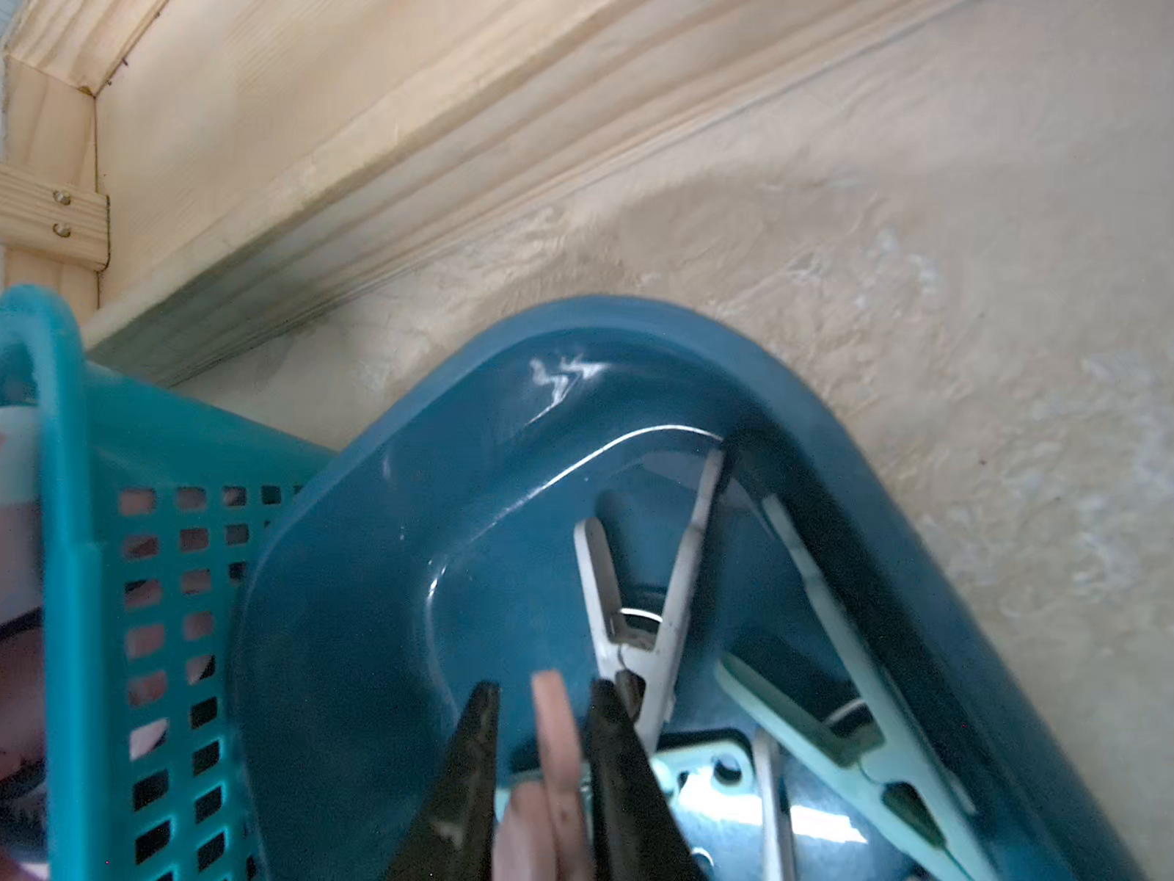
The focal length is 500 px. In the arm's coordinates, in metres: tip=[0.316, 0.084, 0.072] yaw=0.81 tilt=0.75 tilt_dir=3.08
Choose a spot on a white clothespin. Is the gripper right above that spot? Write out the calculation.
White clothespin: pixel (647, 610)
Spot straight below the gripper: (553, 713)
Error right in the image ≈ 0.000 m
Error up in the image ≈ 0.008 m
Image right, in the arm's axes = (cos(yaw), sin(yaw)) = (cos(0.81), sin(0.81)) = (0.689, 0.724)
Image up, in the arm's axes = (-sin(yaw), cos(yaw)) = (-0.724, 0.689)
Move = error right * image right + error up * image up = 0.000 * (0.689, 0.724) + 0.008 * (-0.724, 0.689) = (-0.006, 0.006) m
Goal = tip + move = (0.316, 0.084) + (-0.006, 0.006) = (0.310, 0.090) m
Distance to move = sqrt((-0.006)^2 + 0.006^2) = 0.008 m
Lined up (within 0.02 m)? 0.008 < 0.02, so yes
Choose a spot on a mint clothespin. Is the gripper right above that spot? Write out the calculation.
Mint clothespin: pixel (892, 757)
Spot straight below the gripper: (553, 713)
Error right in the image ≈ 0.057 m
Error up in the image ≈ -0.009 m
Image right, in the arm's axes = (cos(yaw), sin(yaw)) = (cos(0.81), sin(0.81)) = (0.689, 0.724)
Image up, in the arm's axes = (-sin(yaw), cos(yaw)) = (-0.724, 0.689)
Move = error right * image right + error up * image up = 0.057 * (0.689, 0.724) + (-0.009) * (-0.724, 0.689) = (0.046, 0.035) m
Goal = tip + move = (0.316, 0.084) + (0.046, 0.035) = (0.362, 0.119) m
Distance to move = sqrt(0.046^2 + 0.035^2) = 0.058 m
Lined up (within 0.02 m)? 0.058 >= 0.02, so no
